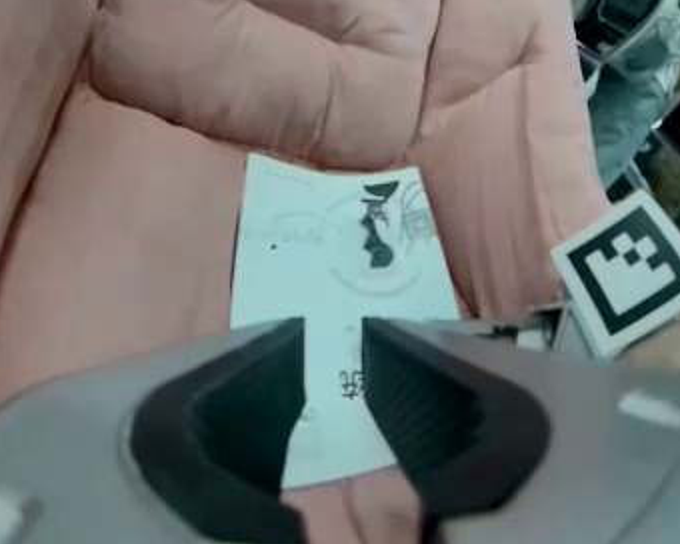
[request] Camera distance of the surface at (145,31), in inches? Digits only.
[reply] 5.9
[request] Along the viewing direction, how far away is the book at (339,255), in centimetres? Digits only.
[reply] 27.0
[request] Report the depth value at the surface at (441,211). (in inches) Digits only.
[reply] 12.3
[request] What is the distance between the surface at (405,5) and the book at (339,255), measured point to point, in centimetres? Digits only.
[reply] 28.6
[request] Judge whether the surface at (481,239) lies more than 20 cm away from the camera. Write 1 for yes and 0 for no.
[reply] 1
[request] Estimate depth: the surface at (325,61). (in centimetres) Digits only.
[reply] 25.4
